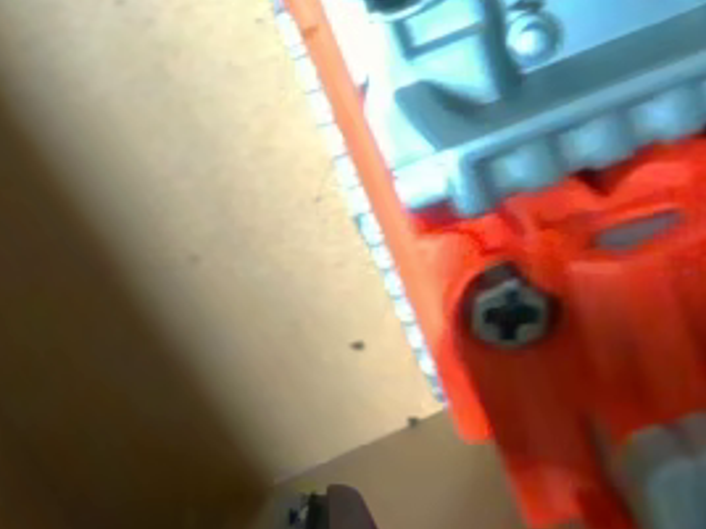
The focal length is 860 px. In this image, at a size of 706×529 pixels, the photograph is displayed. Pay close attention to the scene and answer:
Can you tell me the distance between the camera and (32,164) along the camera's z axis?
0.15 m

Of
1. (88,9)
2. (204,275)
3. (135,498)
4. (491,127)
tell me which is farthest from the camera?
(135,498)

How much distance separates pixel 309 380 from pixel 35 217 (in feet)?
0.20

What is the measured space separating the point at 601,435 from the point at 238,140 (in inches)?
3.16

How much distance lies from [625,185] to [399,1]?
3.0cm

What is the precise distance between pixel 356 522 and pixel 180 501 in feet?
0.35

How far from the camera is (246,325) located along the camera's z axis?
0.546 ft

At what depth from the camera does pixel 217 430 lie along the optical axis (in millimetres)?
177

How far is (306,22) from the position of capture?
10.6cm

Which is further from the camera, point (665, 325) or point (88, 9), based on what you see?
point (88, 9)

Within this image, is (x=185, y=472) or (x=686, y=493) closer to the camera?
(x=686, y=493)

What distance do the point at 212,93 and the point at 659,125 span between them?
83 millimetres

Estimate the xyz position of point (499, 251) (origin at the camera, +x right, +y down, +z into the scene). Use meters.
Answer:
(0.016, -0.002, 0.097)

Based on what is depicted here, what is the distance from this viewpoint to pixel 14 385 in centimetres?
17.0

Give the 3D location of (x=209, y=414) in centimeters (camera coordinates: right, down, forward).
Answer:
(-3.0, 3.1, 17.5)

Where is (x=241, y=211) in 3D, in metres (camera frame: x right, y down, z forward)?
(-0.021, -0.010, 0.156)

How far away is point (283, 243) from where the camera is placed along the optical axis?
15.9 centimetres

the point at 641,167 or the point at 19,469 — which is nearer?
the point at 641,167

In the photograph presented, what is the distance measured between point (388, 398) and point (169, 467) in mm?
49

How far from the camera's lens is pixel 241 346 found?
168 mm

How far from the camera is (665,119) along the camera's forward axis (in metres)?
0.09

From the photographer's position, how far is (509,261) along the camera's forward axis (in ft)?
0.32

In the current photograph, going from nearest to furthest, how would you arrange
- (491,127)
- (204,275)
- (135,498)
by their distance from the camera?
(491,127) → (204,275) → (135,498)
